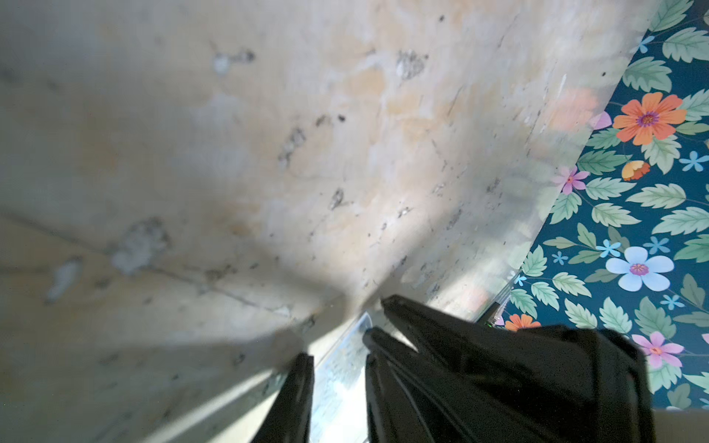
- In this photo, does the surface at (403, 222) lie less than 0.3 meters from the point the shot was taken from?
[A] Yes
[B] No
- [A] Yes
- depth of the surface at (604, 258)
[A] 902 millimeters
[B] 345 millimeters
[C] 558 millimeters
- [C] 558 millimeters
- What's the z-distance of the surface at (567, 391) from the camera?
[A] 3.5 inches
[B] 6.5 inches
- [A] 3.5 inches
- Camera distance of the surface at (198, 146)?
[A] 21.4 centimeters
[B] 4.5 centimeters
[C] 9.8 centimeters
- [B] 4.5 centimeters
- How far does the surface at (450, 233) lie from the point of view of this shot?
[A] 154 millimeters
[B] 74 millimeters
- [A] 154 millimeters
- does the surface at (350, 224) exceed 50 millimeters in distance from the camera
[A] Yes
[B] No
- [A] Yes
